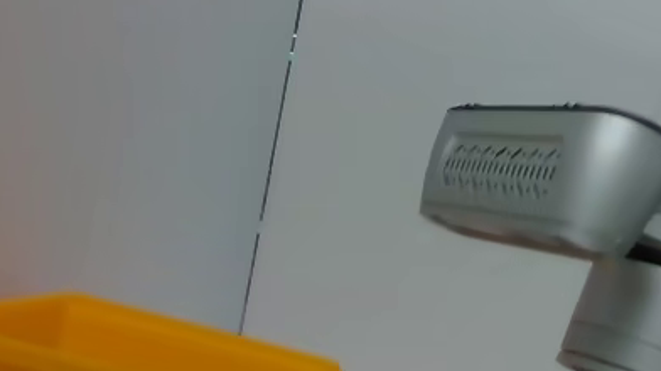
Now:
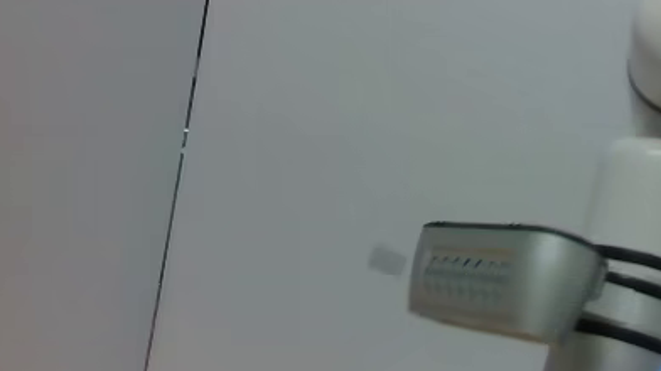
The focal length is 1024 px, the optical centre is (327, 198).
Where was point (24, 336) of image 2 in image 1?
[144, 209]
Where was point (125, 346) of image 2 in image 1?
[235, 226]
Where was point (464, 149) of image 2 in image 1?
[574, 39]
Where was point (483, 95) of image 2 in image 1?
out of view
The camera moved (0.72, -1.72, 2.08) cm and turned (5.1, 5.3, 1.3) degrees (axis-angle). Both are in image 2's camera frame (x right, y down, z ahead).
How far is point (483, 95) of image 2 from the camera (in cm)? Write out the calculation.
Same point in image 1: out of view, so can't triangulate
Estimated depth ~ 85.7 cm
